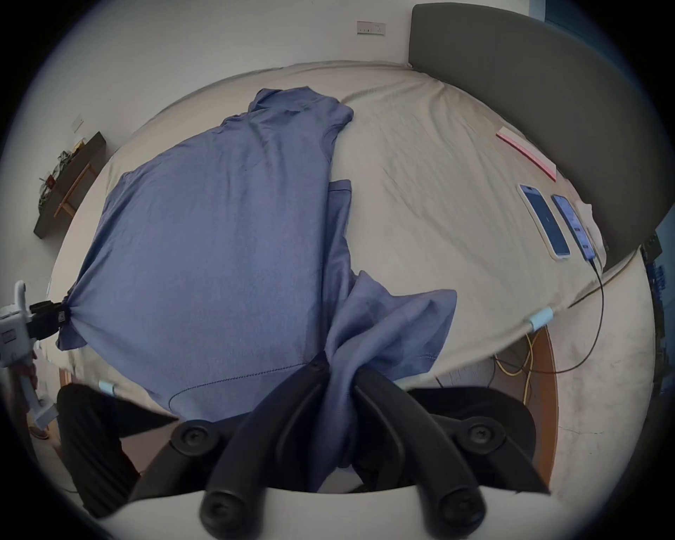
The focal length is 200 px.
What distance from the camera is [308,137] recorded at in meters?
0.259

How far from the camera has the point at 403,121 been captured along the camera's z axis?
31.8cm

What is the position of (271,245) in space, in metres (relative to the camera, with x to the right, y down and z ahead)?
(-0.064, -0.024, 0.187)

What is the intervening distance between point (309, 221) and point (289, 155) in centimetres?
12.6

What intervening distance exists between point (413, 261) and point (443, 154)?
8.89 inches

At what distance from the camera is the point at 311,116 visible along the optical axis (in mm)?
290

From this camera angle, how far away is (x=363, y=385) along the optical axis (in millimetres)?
75

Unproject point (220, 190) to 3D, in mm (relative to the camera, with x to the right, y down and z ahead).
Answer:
(-153, -106, 222)

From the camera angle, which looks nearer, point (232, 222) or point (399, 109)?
point (232, 222)

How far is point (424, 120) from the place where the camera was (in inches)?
12.84

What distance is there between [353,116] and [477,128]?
0.334 metres

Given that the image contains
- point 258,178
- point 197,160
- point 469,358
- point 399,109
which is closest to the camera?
point 469,358

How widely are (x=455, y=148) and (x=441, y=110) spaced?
8.59 inches

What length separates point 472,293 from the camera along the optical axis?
0.559 ft

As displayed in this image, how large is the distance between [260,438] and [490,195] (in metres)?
0.354

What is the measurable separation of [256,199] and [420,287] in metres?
0.201

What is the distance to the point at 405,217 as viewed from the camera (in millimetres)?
208

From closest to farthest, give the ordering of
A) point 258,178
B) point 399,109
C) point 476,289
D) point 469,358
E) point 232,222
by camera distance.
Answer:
point 469,358
point 476,289
point 232,222
point 258,178
point 399,109

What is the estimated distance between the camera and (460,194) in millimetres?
226

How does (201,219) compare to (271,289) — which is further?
(201,219)

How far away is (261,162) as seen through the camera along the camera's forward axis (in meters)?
0.240

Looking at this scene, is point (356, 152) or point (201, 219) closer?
point (201, 219)

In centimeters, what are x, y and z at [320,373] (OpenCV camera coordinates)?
(-0.8, 4.7, 8.4)
